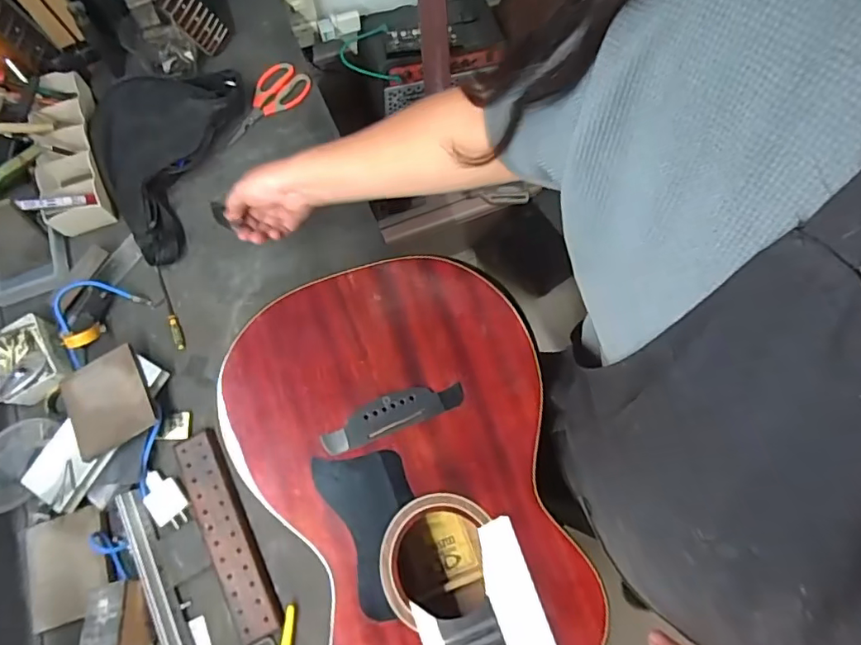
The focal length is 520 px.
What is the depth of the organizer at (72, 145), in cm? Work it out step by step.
Edges: (50, 73), (82, 235)
Actual span ≈ 26.7 cm
Apparent span = sqrt((82 - 50)^2 + (235 - 73)^2) = 165 px
Distance from the camera = focal length * actual span / apparent span = 520 * 26.7 / 165 = 84.1 cm
